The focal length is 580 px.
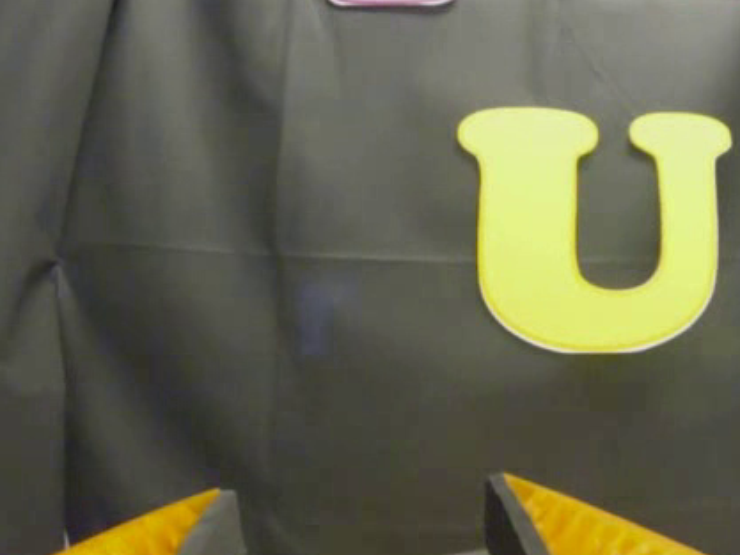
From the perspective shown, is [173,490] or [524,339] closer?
[524,339]

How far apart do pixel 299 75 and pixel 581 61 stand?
38.7 centimetres

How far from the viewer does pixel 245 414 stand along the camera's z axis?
702mm

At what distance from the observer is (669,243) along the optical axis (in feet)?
2.010

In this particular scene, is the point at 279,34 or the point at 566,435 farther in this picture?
the point at 279,34

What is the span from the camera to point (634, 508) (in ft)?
2.076

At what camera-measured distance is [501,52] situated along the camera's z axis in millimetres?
684

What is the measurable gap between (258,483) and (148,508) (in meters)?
0.188

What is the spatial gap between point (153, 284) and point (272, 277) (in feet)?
0.548

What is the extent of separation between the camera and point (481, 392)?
0.659 metres

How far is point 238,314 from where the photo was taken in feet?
2.311

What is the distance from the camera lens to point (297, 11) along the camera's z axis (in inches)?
28.84

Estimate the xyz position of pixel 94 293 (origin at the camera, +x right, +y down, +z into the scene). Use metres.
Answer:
(-0.382, 0.035, 0.726)

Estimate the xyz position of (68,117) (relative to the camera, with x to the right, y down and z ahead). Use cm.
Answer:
(-44.6, -25.4, 71.8)

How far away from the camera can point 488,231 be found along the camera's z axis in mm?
655

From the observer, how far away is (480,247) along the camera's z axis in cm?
65.6

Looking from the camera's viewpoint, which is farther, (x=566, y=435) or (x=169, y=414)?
(x=169, y=414)

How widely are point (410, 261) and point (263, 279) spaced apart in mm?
186

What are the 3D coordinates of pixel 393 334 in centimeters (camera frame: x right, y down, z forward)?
(2.8, 7.8, 67.6)

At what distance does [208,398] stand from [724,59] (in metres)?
0.881

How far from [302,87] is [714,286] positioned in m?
0.618
